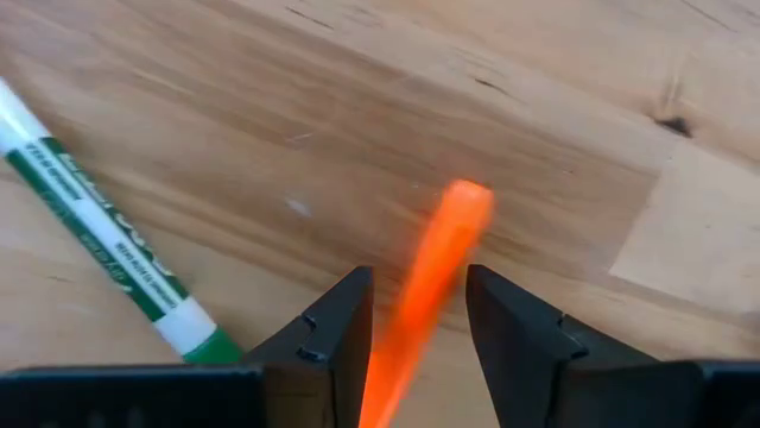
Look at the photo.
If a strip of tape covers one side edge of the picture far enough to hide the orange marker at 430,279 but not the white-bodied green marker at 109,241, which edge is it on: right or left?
right
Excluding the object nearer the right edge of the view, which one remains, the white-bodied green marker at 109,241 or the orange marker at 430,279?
the white-bodied green marker
